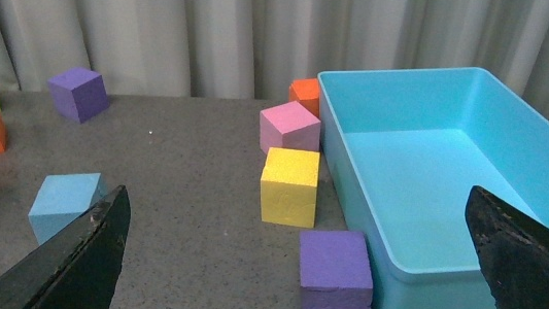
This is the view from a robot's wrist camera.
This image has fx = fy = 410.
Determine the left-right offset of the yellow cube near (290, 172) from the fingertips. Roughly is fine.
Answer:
3 centimeters to the right
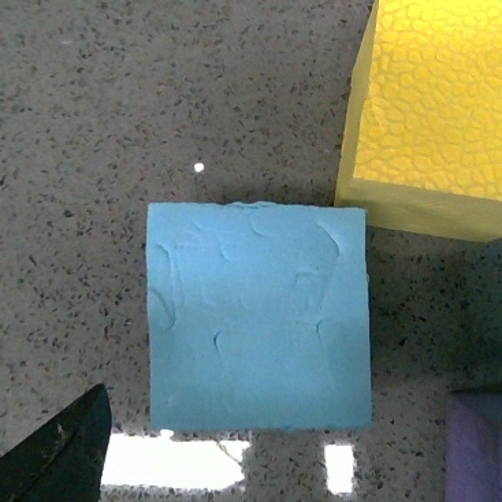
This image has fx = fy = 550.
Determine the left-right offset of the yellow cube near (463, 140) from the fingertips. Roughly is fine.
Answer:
4 centimeters to the right
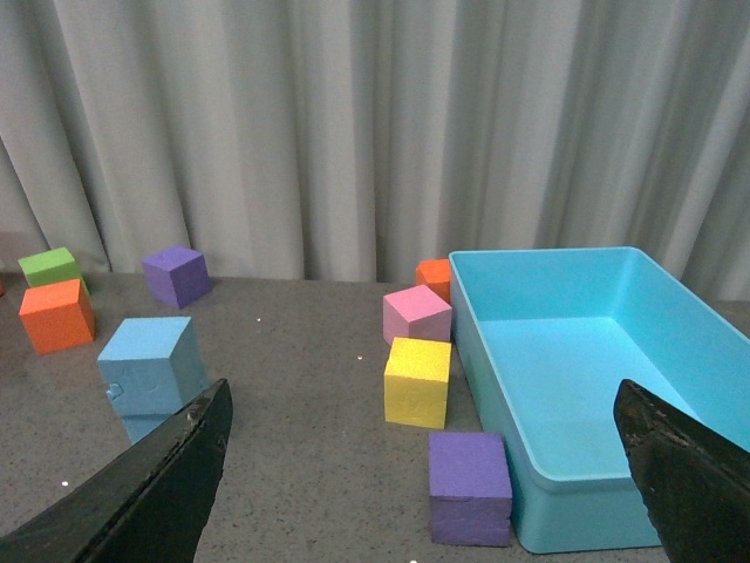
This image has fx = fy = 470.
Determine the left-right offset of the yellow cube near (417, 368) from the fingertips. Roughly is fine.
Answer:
3 centimeters to the right
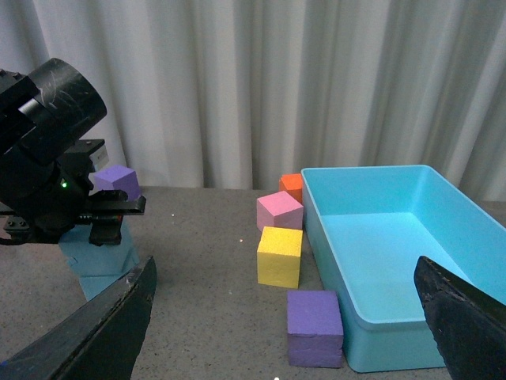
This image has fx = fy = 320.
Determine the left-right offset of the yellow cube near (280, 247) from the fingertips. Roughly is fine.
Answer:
3 centimeters to the right
